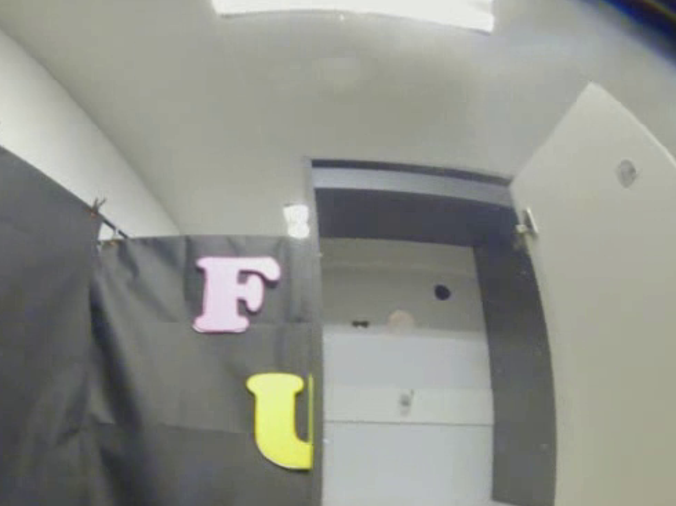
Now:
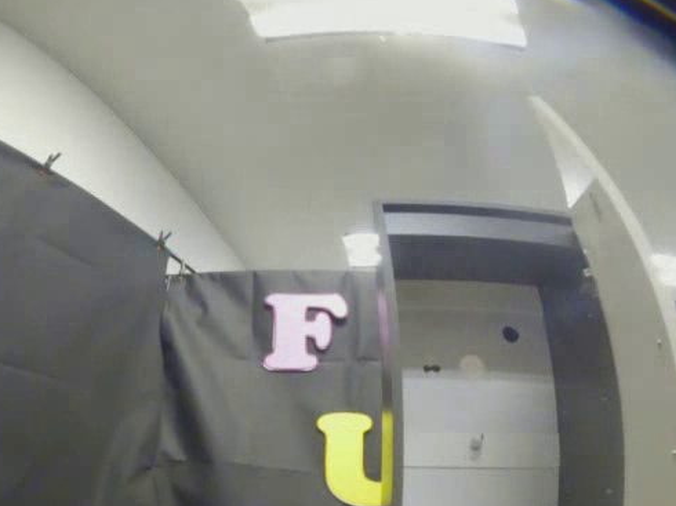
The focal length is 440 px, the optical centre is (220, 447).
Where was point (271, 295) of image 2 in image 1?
[203, 259]
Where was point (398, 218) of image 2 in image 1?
[325, 173]
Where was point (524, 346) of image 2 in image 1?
[456, 304]
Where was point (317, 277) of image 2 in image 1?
[251, 242]
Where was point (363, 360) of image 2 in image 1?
[295, 322]
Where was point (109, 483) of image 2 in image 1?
[36, 448]
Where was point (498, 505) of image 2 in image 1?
[429, 461]
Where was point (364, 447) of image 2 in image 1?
[296, 408]
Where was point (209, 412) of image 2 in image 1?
[136, 375]
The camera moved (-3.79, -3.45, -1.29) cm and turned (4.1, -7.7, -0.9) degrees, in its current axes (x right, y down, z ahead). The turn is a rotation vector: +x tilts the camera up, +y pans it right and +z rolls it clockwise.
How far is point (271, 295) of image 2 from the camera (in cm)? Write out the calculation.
In image 1: (203, 259)
Lens distortion: too large to triangulate
Depth by eye ≈ 148.1 cm
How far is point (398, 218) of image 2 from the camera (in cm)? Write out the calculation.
In image 1: (325, 173)
Lens distortion: too large to triangulate
Depth by eye ≈ 66.0 cm
